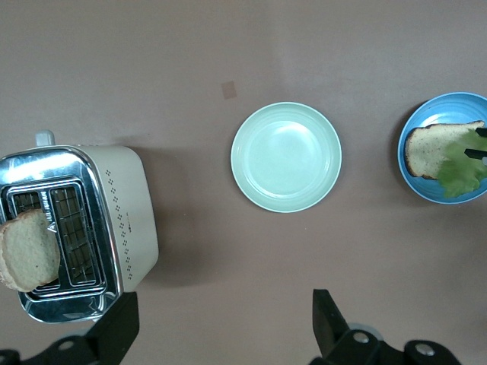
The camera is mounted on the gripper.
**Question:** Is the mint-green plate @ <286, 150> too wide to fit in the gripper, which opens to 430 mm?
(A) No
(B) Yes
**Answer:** (A) No

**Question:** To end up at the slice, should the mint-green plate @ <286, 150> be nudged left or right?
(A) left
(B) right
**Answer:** (A) left

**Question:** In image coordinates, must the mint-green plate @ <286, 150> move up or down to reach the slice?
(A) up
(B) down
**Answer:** (B) down

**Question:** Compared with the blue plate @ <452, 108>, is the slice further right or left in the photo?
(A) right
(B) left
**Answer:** (B) left

